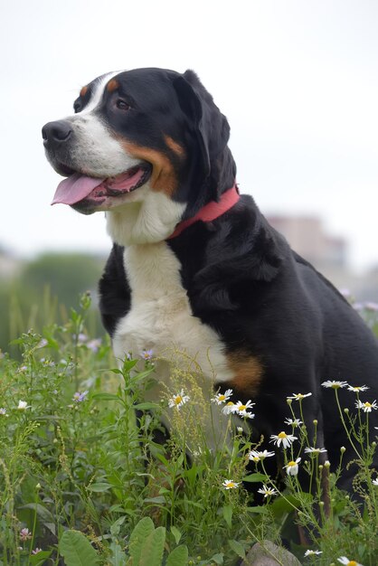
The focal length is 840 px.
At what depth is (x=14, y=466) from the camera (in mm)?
2611

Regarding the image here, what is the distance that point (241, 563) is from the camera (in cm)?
272

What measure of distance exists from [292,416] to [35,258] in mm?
12486

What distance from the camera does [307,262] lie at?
3.74 metres

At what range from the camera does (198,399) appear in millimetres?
3268

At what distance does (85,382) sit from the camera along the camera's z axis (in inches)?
170

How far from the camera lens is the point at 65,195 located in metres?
3.34

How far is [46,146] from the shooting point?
3348mm

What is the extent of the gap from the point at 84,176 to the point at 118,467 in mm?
1150

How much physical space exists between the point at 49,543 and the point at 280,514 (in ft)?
2.75

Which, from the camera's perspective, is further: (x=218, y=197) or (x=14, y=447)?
(x=218, y=197)

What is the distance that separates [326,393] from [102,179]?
1.25 meters

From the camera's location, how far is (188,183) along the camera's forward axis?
3.34 m

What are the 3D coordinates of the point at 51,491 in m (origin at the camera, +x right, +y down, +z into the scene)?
(-0.46, 0.69, 2.79)

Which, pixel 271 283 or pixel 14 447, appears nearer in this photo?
pixel 14 447

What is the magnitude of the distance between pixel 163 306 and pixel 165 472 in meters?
0.68

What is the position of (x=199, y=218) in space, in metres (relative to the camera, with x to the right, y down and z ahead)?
(0.04, -0.26, 3.35)

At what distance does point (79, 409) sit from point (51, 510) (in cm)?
40

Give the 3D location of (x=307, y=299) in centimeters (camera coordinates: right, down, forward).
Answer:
(47, 7, 334)

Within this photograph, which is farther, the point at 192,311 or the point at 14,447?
the point at 192,311

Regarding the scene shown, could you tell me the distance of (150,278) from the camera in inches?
135
